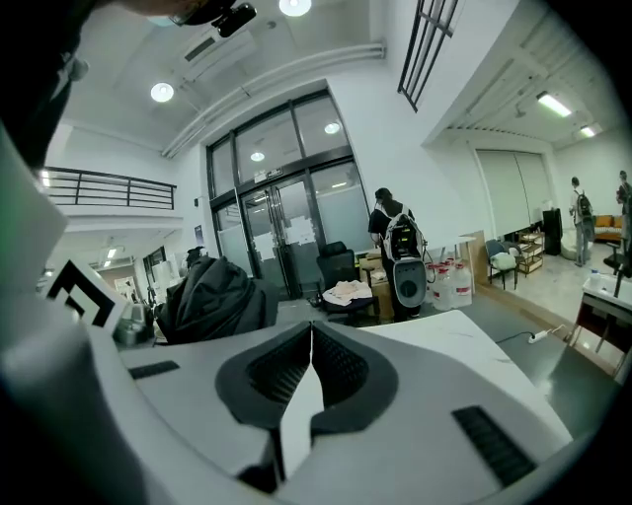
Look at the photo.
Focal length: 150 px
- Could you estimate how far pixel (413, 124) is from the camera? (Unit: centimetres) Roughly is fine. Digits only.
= 183
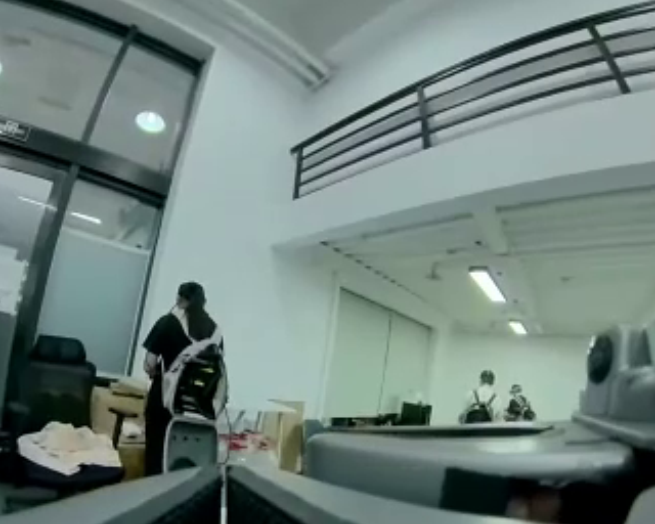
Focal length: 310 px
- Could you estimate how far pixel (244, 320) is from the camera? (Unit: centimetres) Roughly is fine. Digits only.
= 293
